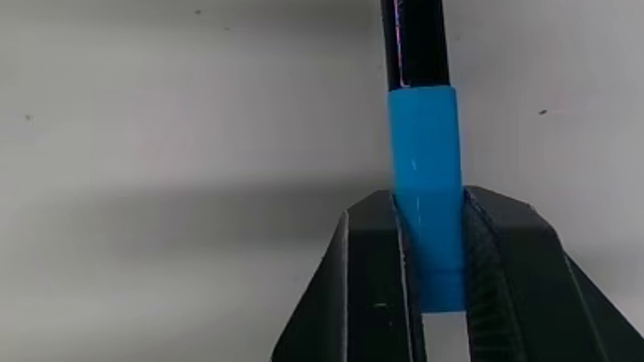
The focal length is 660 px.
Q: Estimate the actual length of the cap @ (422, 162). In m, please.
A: 0.032
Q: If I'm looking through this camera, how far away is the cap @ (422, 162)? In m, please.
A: 0.094
